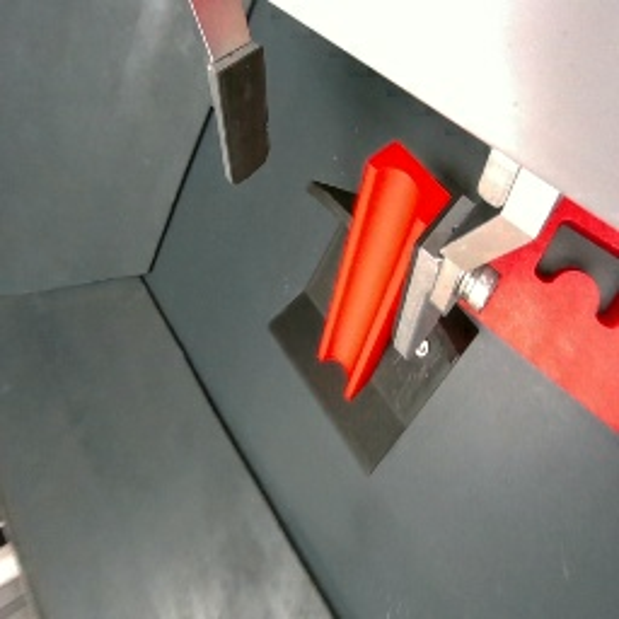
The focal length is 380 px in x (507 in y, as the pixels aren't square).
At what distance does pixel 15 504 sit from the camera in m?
0.368

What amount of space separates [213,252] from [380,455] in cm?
22.6

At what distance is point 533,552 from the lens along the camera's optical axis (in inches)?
9.98

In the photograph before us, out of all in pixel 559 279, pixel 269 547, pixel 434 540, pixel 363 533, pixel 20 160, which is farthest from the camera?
pixel 20 160

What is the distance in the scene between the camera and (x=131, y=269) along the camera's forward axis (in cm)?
44.0

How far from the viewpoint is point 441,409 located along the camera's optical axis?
279 mm

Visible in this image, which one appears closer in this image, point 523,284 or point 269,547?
point 523,284

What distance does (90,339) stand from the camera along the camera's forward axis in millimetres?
428

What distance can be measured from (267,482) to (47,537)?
0.697ft

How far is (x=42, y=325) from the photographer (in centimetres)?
43.4

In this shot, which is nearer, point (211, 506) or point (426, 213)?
point (426, 213)

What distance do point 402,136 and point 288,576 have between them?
0.984ft

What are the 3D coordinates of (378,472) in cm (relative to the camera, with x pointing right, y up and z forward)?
(6.3, -10.1, 31.1)

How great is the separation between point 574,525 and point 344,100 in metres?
0.277

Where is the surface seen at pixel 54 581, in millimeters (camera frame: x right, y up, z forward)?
(-229, -188, 345)

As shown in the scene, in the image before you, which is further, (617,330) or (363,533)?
(363,533)

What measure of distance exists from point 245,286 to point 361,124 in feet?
0.518

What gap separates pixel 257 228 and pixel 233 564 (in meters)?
0.237

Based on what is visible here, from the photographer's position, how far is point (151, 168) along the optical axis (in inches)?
15.46

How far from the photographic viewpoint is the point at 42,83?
354 mm

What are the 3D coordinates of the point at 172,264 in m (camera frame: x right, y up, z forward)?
(-0.148, 0.038, 0.430)

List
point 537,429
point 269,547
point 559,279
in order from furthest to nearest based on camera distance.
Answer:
point 269,547 → point 537,429 → point 559,279

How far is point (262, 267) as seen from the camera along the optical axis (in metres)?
0.360
